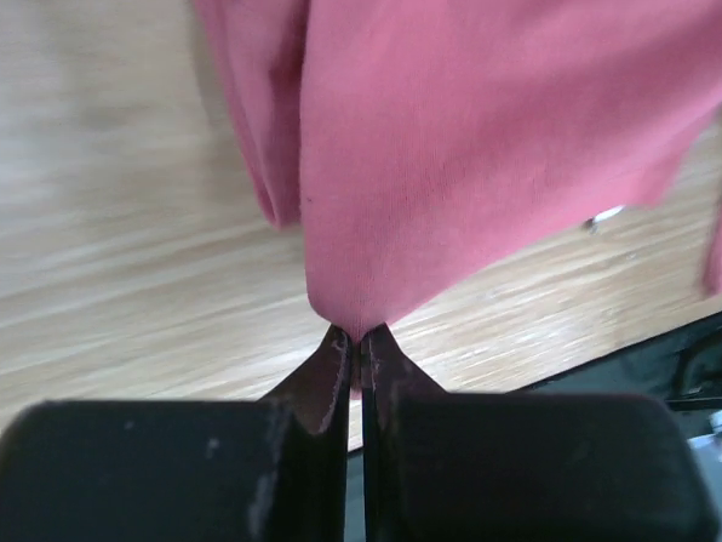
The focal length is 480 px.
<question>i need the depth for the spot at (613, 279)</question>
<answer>Around 0.242 meters</answer>
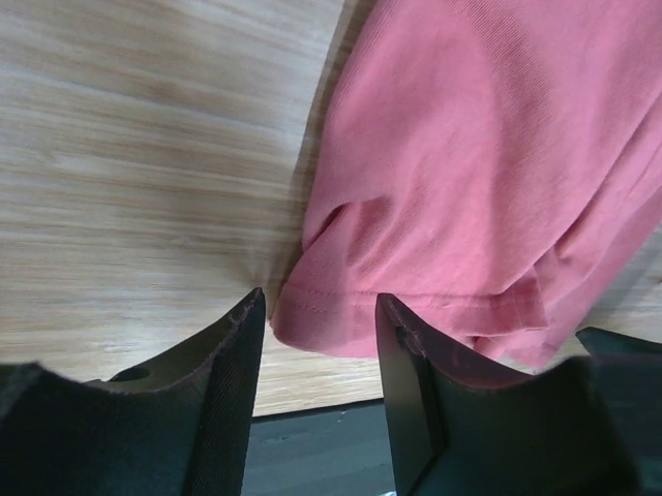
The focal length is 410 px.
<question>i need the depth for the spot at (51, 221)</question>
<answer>Around 0.111 meters</answer>
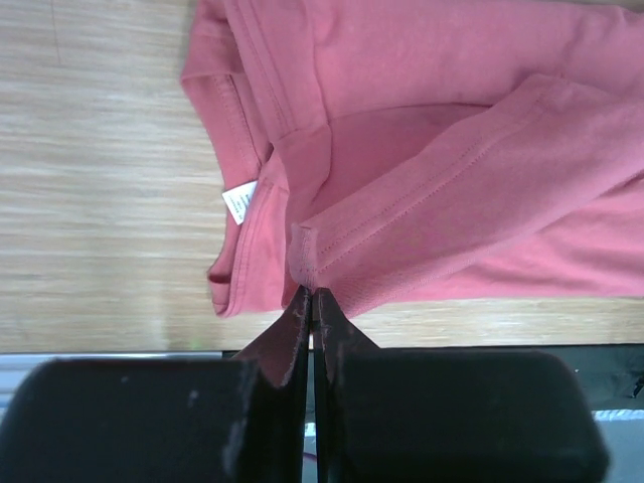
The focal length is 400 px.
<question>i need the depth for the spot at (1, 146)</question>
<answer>Around 0.247 meters</answer>
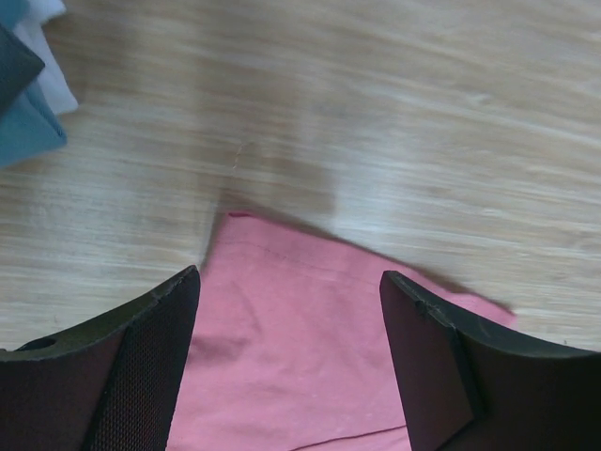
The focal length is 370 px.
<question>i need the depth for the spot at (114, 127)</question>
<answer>Around 0.144 meters</answer>
